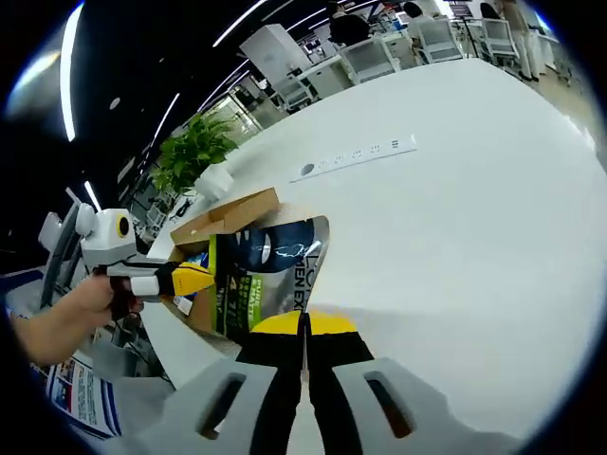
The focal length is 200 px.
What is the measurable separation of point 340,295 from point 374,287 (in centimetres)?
4.5

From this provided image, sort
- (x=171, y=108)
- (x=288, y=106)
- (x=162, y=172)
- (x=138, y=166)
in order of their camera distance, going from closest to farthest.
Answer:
(x=162, y=172) → (x=288, y=106) → (x=171, y=108) → (x=138, y=166)

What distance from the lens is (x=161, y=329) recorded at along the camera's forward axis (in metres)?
0.46

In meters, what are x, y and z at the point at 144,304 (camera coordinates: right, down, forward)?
(-0.813, 0.410, 0.708)

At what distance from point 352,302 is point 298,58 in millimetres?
5676

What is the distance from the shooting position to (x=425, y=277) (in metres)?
0.18

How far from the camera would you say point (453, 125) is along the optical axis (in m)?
0.27

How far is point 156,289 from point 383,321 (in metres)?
0.24

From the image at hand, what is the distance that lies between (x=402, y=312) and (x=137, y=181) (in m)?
7.04

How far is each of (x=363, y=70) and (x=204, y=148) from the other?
5.572 feet

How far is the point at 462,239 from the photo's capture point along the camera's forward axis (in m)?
0.18

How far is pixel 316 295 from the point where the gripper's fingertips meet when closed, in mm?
132

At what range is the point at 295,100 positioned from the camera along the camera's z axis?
2812 mm

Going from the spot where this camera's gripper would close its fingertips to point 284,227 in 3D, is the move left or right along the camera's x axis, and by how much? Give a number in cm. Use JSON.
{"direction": "left", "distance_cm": 2.8}

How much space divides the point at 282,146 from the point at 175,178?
0.43 m

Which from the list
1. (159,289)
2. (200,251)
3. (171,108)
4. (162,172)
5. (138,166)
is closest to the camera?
(159,289)

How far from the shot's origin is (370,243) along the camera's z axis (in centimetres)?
25.4

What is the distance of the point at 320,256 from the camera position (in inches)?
5.17

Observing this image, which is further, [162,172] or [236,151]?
[236,151]

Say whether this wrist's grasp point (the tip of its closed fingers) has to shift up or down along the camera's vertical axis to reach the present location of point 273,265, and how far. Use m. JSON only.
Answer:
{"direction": "up", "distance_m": 0.022}

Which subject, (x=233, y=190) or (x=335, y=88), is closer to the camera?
(x=233, y=190)

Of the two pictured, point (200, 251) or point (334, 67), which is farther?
point (334, 67)

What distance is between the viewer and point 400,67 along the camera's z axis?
4.286 feet

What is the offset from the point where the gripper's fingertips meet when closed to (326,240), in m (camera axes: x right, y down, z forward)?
(0.003, -0.045, 0.005)

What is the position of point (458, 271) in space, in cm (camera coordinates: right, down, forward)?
(16.3, 5.1, 16.1)

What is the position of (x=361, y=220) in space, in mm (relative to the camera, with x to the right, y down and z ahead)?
(84, -5, 285)

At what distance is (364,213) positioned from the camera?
0.948 ft
